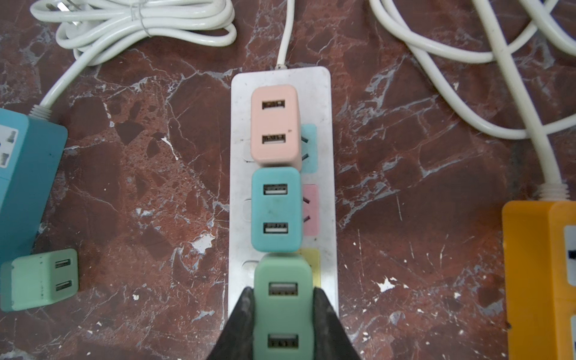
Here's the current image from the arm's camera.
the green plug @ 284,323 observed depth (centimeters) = 8.2
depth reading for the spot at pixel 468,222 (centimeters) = 16.0
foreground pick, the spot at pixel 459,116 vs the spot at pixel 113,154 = spot at pixel 459,116
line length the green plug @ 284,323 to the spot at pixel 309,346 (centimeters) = 1.3
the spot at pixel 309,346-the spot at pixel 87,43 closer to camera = spot at pixel 309,346
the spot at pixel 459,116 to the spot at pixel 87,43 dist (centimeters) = 33.8
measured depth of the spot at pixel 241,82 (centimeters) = 16.2
